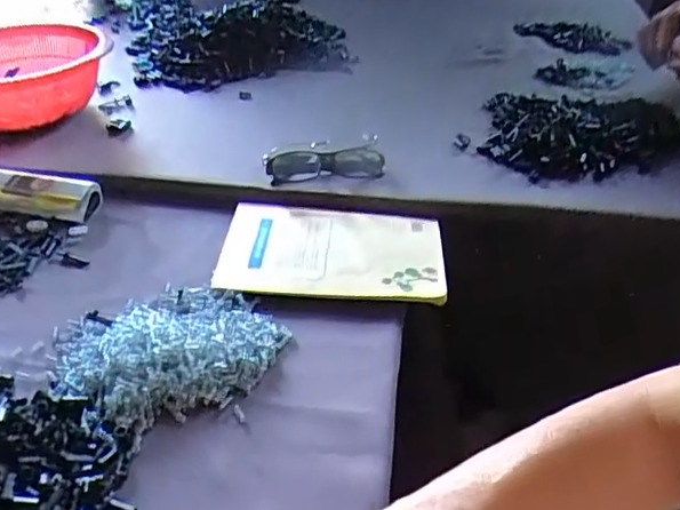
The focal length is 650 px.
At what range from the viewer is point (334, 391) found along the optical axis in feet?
1.645

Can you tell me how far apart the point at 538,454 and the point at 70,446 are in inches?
12.15

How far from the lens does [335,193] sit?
0.705 meters

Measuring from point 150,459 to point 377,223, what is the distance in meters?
0.333

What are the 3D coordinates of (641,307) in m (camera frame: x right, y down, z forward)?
(0.302, 0.052, 0.671)

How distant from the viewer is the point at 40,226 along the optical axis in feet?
2.194

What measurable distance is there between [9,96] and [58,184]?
0.194 metres

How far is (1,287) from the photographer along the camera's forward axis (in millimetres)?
599

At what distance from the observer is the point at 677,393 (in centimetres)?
35.7

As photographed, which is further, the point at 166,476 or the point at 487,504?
the point at 166,476

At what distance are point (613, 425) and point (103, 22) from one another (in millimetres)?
1117

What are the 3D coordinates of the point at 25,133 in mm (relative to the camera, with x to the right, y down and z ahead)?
(-405, -157, 809)

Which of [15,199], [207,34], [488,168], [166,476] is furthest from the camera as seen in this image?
[207,34]

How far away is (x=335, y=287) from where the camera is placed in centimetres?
58.1

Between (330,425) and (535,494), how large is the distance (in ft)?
0.548

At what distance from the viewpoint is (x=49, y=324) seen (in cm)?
56.4

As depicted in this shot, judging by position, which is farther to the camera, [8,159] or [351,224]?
[8,159]

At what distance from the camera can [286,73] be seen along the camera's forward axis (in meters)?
0.996

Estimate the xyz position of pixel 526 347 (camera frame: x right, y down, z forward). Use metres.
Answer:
(0.193, 0.096, 0.689)

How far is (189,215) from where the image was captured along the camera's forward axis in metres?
0.697

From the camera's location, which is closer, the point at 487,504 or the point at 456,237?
the point at 487,504

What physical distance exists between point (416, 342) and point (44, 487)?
0.381 meters

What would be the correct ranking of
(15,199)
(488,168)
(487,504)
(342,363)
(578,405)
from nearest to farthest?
(487,504)
(578,405)
(342,363)
(15,199)
(488,168)
